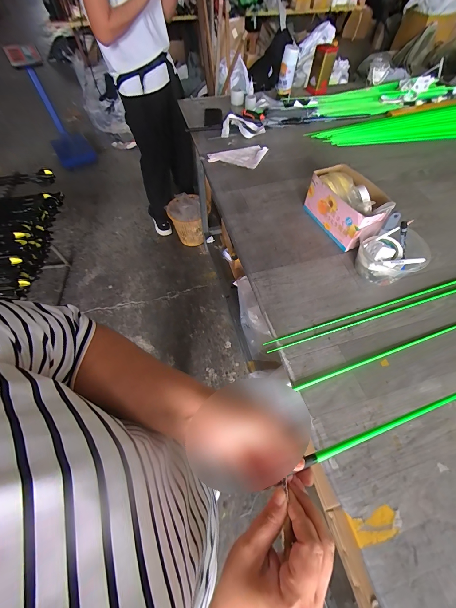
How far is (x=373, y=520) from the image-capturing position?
0.420 m

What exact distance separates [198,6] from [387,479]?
2936 mm

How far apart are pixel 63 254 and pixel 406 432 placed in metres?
2.091

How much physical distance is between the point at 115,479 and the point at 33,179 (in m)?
1.729

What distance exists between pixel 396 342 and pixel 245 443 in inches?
19.71

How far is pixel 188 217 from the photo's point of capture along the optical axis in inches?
67.09

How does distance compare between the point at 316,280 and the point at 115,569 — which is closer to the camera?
the point at 115,569

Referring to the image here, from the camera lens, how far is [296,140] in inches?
41.10

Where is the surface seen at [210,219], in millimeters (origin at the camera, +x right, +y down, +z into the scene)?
(-134, -667, 1971)

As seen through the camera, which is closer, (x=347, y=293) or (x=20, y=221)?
(x=347, y=293)

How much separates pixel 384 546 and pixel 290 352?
34.3 centimetres

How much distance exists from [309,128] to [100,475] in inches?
52.59

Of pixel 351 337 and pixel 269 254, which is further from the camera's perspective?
pixel 269 254

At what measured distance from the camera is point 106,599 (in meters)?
0.137

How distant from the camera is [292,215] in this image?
80.8 cm

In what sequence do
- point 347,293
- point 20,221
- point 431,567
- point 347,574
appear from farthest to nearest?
point 20,221, point 347,574, point 347,293, point 431,567

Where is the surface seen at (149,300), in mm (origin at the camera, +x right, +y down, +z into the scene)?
(-495, -24, 1586)

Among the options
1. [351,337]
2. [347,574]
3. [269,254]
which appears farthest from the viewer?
[347,574]

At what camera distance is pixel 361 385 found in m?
0.526

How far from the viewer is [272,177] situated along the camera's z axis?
2.946ft

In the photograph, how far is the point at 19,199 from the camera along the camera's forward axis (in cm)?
123.5

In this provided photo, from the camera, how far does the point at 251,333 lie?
1.290m

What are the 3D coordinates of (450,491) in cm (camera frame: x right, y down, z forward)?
(39.2, 33.1, 44.2)
